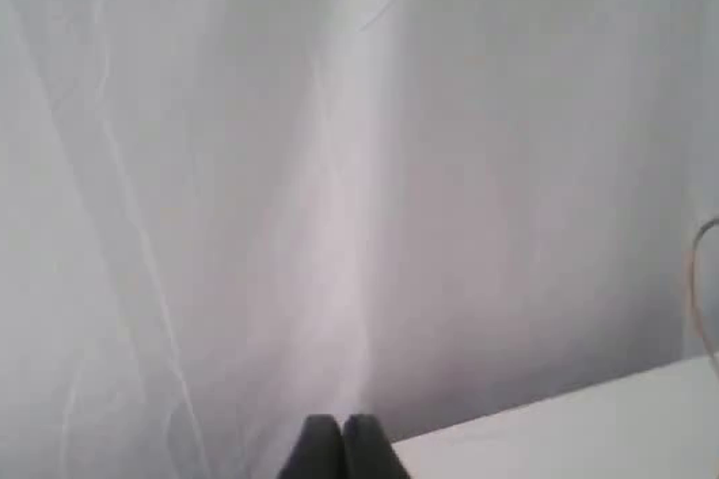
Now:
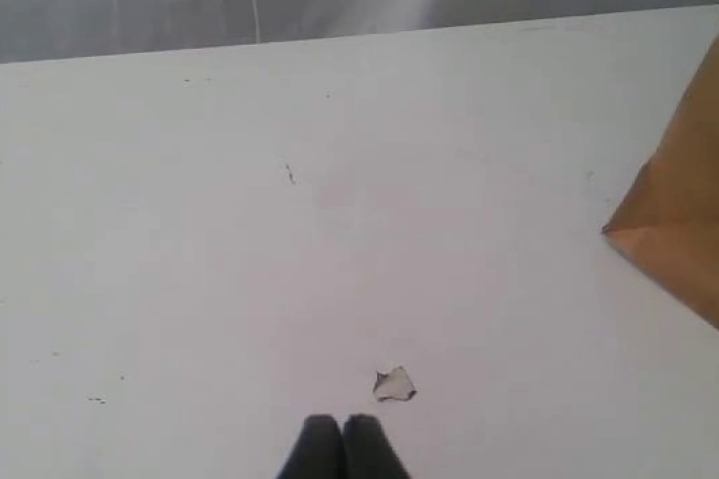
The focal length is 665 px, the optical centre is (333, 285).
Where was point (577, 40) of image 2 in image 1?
[496, 463]
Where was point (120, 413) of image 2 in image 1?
out of view
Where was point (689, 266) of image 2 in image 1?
out of view
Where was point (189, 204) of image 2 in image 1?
out of view
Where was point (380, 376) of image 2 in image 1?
out of view
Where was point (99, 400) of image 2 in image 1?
out of view
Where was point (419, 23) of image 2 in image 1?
hidden
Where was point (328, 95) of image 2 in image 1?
out of view
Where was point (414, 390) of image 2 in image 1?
out of view
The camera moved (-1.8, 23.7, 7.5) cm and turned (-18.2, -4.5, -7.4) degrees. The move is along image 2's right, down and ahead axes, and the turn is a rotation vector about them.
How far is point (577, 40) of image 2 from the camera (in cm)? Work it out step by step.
Match in image 1: (496, 463)
Lens distortion: small
Corrected for the turn = (496, 463) rotated by (18.2, 4.5, 7.4) degrees = (535, 272)
Shift in y = 272 − 40 = 232 px
Pixels from centre = 272 − 285 = -13 px
Depth = (focal length × move down − pixels from centre × move ahead) ÷ shift = (665 × 23.7 − (-13) × 7.5) ÷ 232 = (15760.5 − (-97.5)) ÷ 232 = 15858 ÷ 232 = 68.4 cm
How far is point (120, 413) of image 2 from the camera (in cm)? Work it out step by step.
Match in image 1: out of view, so can't triangulate
Depth by eye ≈ 30.9 cm
